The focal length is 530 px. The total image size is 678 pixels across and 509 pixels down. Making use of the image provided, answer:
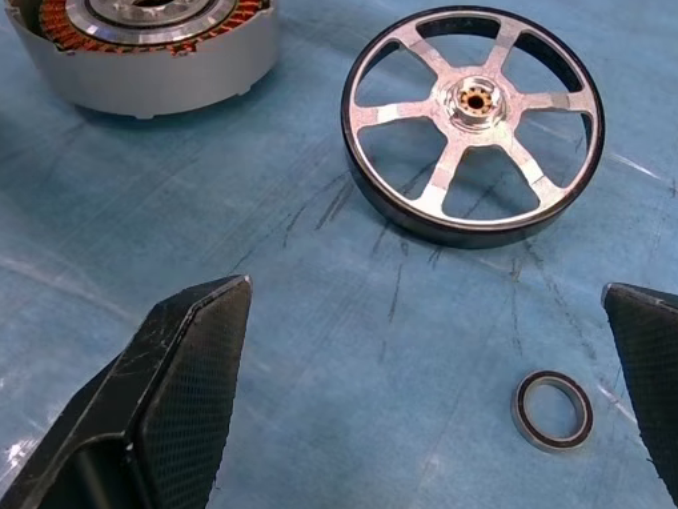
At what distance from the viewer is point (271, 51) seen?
0.196m

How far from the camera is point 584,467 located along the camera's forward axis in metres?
0.130

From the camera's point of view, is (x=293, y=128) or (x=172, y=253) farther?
(x=293, y=128)

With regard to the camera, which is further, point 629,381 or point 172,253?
point 172,253

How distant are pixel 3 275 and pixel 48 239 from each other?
0.053ft

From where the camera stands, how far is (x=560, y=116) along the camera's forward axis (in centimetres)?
20.4

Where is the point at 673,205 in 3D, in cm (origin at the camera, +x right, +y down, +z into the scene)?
(12.0, -1.7, 18.0)

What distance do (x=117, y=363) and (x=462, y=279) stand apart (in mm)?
114

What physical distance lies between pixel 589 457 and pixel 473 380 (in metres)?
0.034

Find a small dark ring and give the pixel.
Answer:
[553,409]

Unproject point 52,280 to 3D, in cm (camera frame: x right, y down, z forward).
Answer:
(-8.5, 0.8, 16.0)

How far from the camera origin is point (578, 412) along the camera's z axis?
136mm

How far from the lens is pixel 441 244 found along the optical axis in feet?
0.548

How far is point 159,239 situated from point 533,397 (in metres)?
0.121

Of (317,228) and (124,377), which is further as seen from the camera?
(317,228)

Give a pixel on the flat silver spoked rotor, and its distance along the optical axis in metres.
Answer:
(473, 123), 0.161 metres

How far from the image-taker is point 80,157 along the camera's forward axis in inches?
7.39

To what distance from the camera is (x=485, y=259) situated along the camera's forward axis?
166mm

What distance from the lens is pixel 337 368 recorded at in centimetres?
14.5
